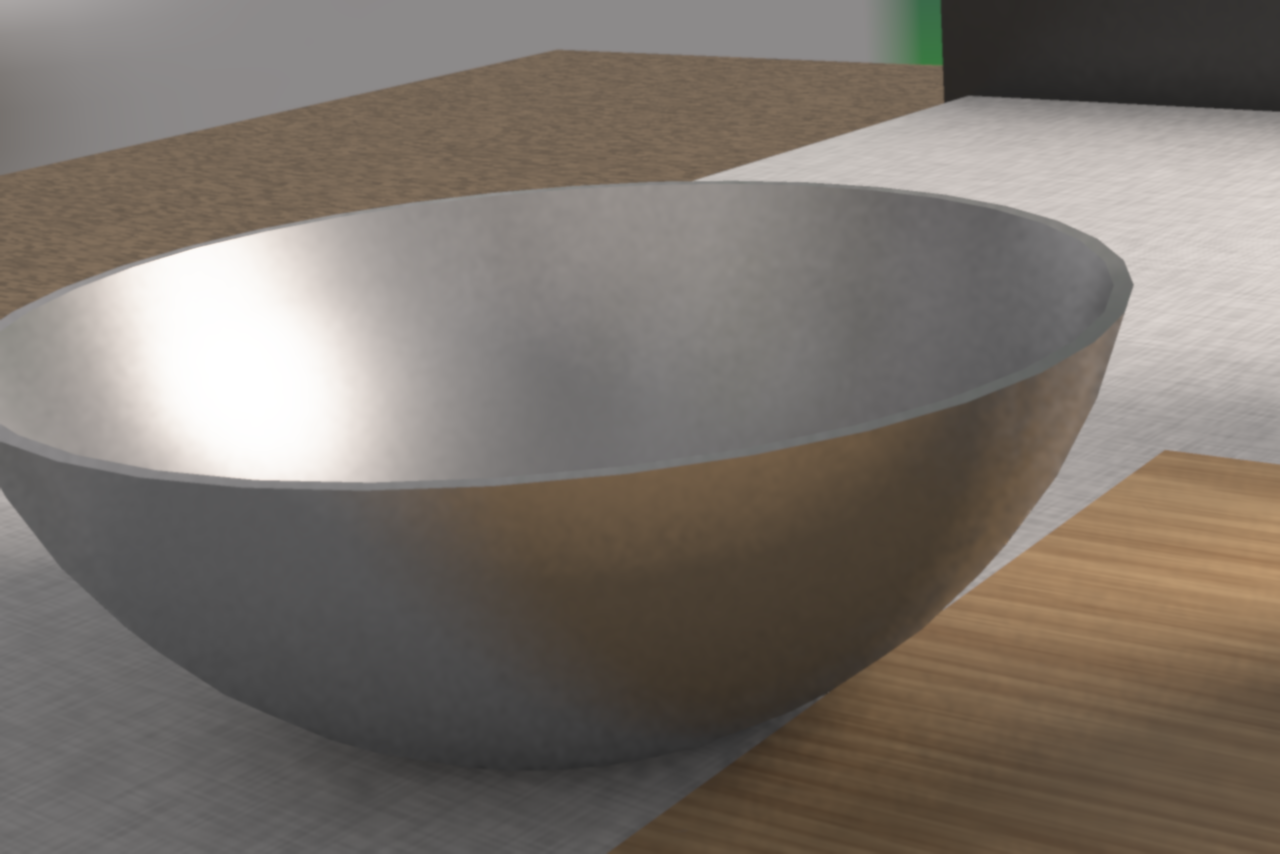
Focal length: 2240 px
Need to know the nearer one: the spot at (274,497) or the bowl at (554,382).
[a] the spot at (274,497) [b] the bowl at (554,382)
a
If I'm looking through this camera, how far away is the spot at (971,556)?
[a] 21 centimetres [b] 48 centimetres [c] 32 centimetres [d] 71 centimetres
c
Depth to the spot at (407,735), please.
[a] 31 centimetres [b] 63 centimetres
a
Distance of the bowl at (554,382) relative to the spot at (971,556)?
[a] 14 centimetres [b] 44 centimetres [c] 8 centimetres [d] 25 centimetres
a
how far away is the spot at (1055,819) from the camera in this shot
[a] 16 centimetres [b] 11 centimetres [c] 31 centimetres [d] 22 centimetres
c
